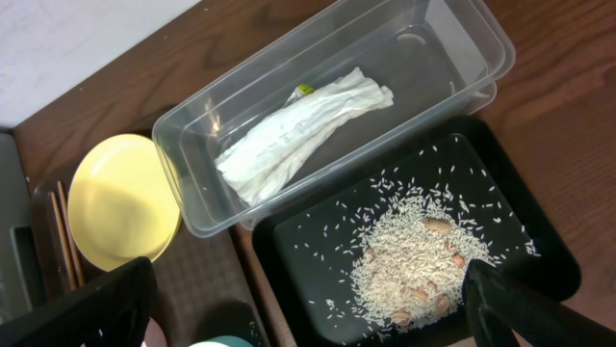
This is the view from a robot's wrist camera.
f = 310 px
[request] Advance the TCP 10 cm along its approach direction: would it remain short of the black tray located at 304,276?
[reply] yes
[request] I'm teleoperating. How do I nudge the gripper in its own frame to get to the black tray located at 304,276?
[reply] 0.2 cm to the left / 19.0 cm down / 21.0 cm forward
